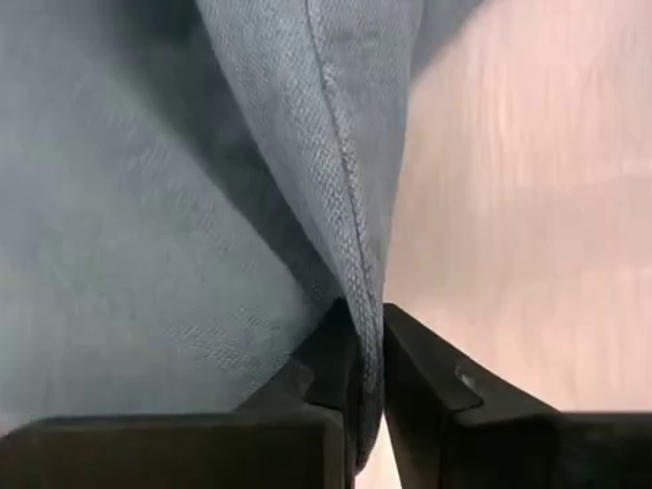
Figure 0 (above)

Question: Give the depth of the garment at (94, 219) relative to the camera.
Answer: Depth: 17cm.

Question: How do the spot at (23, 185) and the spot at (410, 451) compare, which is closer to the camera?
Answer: That would be the spot at (410, 451).

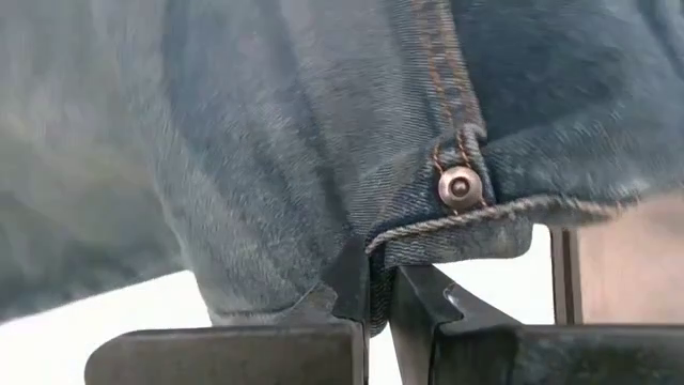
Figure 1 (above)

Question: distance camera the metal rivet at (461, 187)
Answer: Roughly 9cm from the viewpoint.

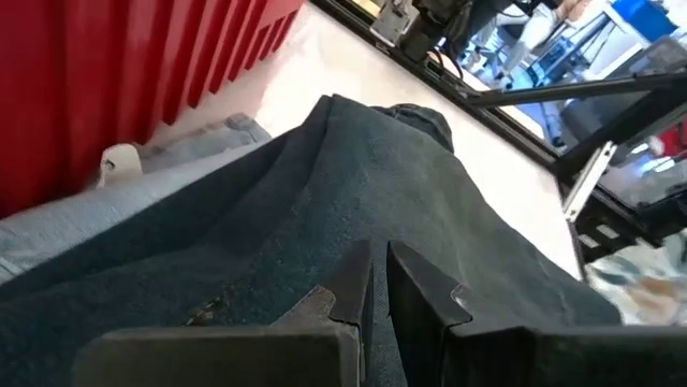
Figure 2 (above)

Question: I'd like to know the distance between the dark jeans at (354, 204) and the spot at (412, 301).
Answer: Approximately 10cm.

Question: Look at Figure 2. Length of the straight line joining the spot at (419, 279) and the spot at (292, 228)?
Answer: I get 9cm.

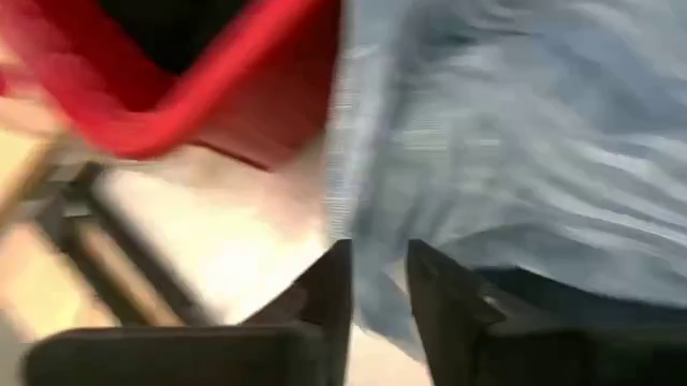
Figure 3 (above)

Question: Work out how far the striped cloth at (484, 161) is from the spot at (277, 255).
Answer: I'd say 23cm.

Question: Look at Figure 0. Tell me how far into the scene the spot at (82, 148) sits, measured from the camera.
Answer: I'd say 17cm.

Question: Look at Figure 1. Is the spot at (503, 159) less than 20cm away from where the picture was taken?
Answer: yes

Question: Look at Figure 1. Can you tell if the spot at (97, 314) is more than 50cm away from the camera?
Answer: no

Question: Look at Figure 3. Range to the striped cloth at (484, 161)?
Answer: About 29cm from the camera.

